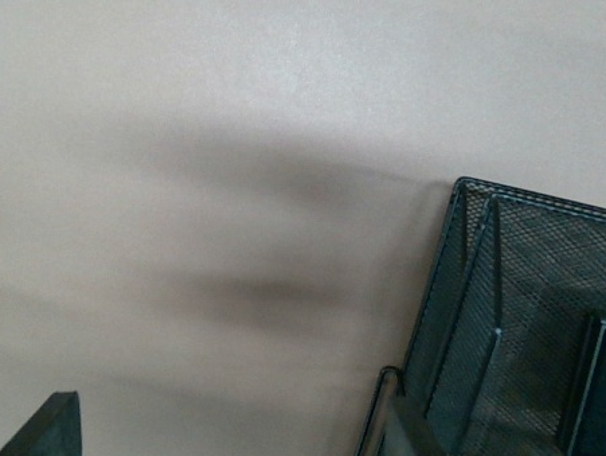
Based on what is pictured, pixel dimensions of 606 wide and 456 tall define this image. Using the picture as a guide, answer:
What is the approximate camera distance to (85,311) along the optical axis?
0.352m

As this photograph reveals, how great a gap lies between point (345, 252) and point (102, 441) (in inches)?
8.93

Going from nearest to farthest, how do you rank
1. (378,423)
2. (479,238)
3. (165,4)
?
(479,238) → (165,4) → (378,423)

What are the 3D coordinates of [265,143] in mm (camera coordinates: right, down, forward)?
(-24, -53, 327)

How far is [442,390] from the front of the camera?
0.892ft

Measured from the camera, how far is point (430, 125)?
1.061 ft

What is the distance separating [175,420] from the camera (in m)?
0.370

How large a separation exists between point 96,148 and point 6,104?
0.065 m

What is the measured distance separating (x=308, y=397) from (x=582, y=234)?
207 mm

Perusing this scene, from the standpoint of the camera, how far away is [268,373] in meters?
0.361

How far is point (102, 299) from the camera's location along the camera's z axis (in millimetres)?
350

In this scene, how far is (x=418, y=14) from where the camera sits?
310mm

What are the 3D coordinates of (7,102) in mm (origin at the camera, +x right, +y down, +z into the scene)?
(-191, -81, 322)

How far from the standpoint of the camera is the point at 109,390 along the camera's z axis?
0.365m

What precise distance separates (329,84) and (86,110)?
0.510 ft

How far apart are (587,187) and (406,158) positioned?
0.113 meters

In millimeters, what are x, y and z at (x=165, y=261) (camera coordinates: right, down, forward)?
(-92, 22, 344)

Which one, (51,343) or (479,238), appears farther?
(51,343)

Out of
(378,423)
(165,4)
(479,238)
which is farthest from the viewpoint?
(378,423)

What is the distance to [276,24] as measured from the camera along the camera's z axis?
31.1cm

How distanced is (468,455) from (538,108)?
9.27 inches

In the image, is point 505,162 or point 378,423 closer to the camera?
point 505,162

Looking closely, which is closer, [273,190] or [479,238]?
[479,238]
